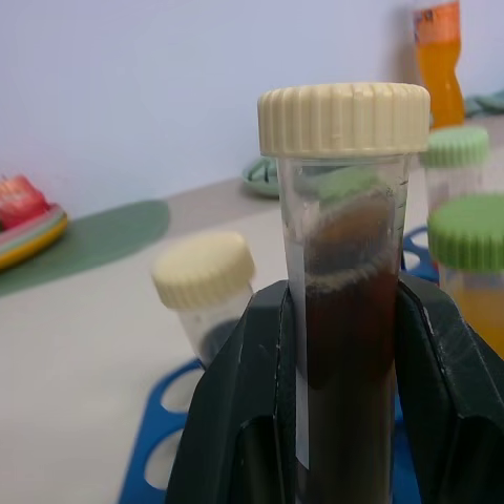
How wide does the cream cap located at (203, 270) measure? I'd put it at 3.3 cm.
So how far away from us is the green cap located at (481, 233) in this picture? The depth is 12.2 cm.
